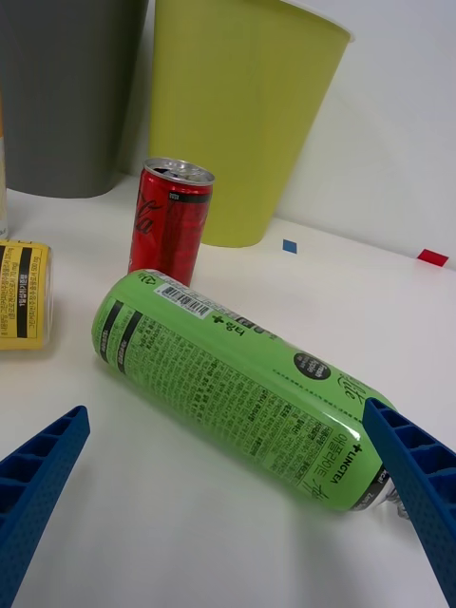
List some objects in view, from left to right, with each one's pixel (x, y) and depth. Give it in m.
- yellow can: [26, 287]; 0.194 m
- dark gray plastic bin: [66, 66]; 0.347 m
- red soda can: [174, 198]; 0.251 m
- yellow-green plastic bin: [239, 87]; 0.331 m
- green beverage can: [289, 411]; 0.170 m
- blue paper square: [290, 246]; 0.486 m
- red paper square: [438, 259]; 0.585 m

